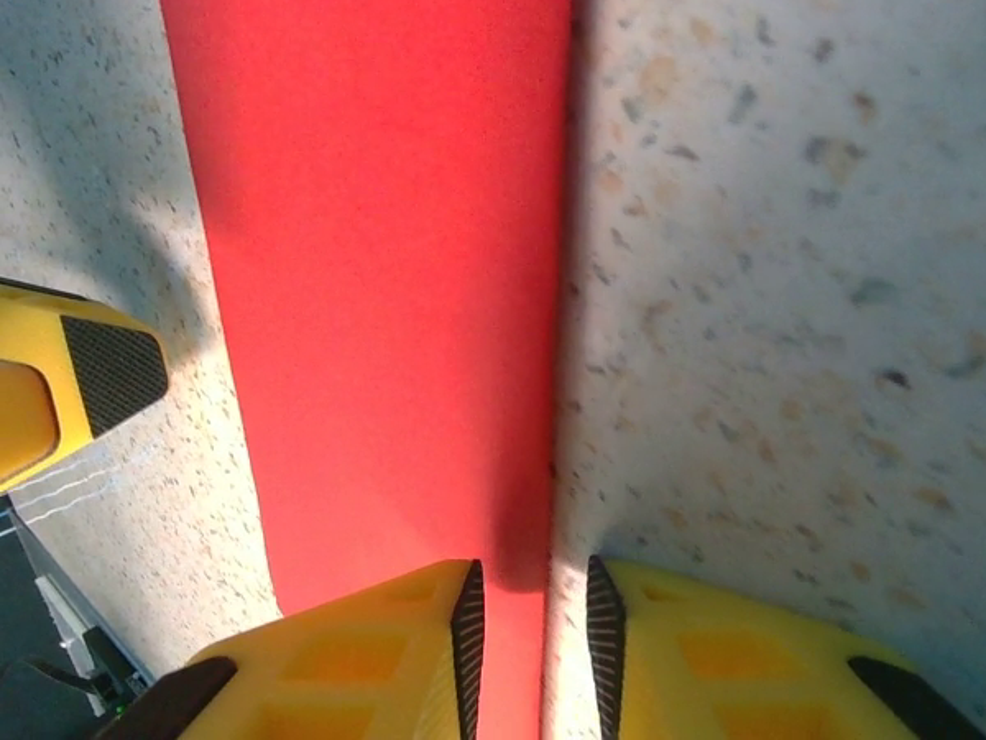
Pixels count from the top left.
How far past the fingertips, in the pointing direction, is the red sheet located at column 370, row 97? 2.5 cm.
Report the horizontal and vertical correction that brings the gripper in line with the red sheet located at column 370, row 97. 2.3 cm left and 6.5 cm up.
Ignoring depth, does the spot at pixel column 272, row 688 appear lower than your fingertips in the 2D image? Yes.
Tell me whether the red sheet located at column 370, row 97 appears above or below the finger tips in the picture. Above.
